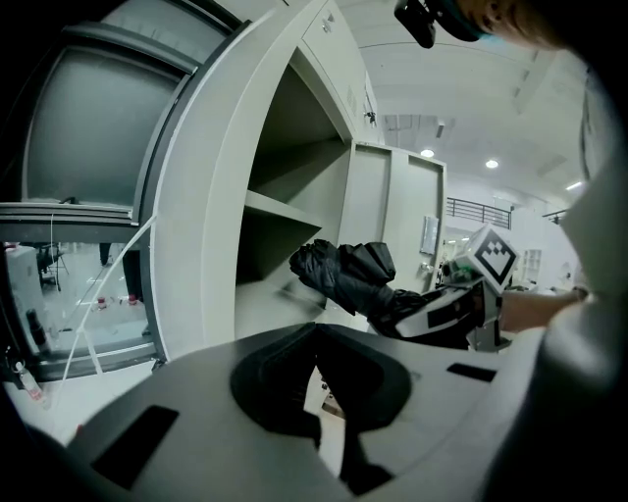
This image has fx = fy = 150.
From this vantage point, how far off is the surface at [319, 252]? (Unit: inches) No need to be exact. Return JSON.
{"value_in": 9}
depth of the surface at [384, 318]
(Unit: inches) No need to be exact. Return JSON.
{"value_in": 7}
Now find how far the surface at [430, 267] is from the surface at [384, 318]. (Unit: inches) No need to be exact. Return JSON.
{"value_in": 9}
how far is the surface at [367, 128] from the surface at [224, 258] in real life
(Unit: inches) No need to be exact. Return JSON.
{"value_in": 22}
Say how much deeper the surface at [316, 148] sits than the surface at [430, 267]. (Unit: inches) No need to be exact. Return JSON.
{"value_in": 3}
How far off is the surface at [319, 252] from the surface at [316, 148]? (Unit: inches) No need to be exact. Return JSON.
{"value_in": 13}
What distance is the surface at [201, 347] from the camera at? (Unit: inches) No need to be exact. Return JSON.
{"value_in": 4}
